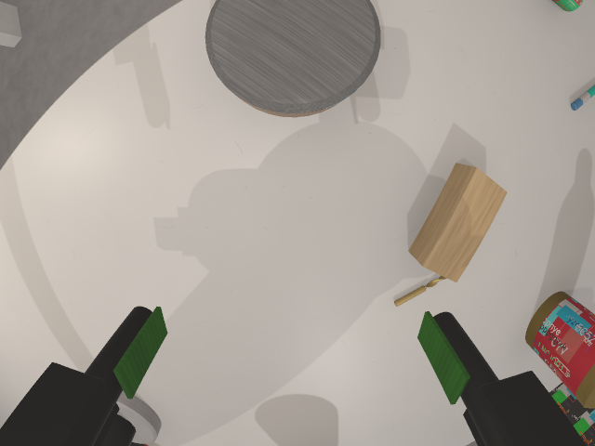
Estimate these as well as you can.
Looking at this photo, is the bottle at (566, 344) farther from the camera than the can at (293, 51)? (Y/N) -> Y
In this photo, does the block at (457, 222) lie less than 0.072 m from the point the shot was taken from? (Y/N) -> N
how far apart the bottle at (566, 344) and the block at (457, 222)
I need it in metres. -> 0.180 m
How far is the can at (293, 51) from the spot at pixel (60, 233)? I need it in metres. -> 0.211 m
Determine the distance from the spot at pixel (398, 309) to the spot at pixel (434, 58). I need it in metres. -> 0.175 m
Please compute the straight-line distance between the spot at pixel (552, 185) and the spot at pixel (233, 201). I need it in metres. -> 0.250 m
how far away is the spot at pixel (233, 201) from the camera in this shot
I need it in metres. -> 0.169 m
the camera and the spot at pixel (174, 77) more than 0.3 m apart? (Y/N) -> N
